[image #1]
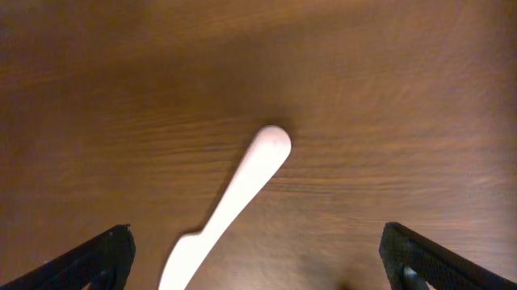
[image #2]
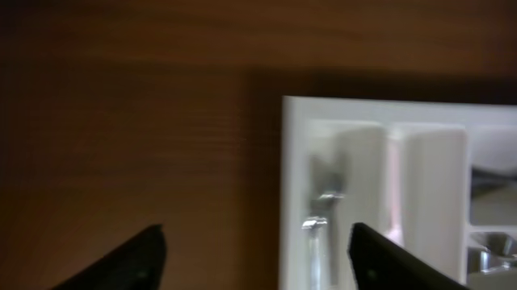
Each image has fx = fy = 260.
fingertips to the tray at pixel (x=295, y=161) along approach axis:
13.4 cm
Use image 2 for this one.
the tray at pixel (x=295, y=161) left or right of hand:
right
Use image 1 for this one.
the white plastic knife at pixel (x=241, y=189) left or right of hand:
left
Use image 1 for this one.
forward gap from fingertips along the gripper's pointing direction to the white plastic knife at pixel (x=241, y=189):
6.8 cm
